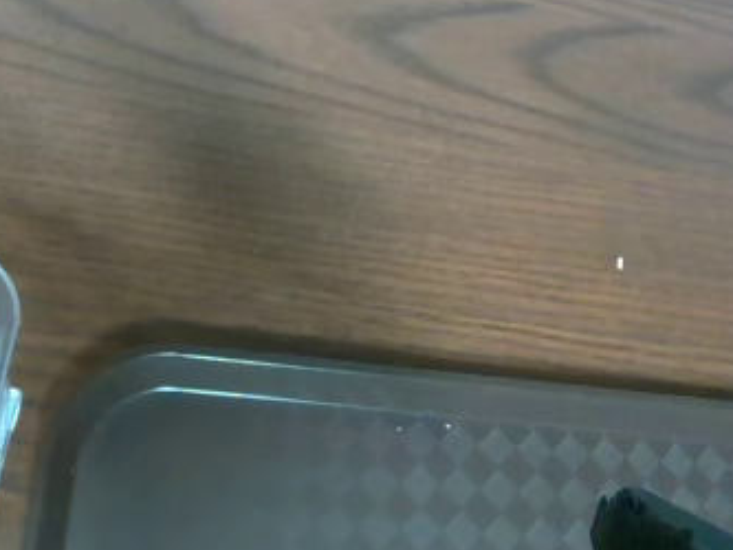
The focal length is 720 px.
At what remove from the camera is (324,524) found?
0.279m

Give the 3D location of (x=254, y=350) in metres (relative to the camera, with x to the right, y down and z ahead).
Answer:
(-0.048, 0.032, 0.299)

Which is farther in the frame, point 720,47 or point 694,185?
point 720,47

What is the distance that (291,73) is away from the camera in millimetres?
360

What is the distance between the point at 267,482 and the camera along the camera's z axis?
277 millimetres

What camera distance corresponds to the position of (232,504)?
269mm

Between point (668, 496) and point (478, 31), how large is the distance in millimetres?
254

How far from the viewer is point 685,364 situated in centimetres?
36.9

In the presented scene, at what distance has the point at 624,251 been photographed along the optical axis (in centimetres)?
38.4

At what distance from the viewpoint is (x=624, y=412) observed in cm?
34.3

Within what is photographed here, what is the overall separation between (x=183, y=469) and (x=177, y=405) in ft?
0.082

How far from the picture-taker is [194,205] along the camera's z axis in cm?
31.5

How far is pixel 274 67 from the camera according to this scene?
1.173 ft

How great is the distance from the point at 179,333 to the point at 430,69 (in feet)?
0.653

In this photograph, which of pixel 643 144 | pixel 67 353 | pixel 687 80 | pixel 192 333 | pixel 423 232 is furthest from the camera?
pixel 687 80

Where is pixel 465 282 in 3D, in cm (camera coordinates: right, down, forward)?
(4.5, 0.4, 34.6)

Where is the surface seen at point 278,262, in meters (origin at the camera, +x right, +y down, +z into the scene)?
(-0.040, -0.005, 0.318)

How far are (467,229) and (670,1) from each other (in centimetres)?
22.9

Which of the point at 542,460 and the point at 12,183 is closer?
the point at 12,183

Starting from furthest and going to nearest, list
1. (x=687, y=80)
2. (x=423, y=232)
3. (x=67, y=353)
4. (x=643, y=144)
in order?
(x=687, y=80), (x=643, y=144), (x=423, y=232), (x=67, y=353)

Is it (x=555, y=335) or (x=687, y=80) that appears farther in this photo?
(x=687, y=80)

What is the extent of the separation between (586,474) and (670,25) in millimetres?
286

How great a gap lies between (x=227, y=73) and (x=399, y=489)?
0.690ft
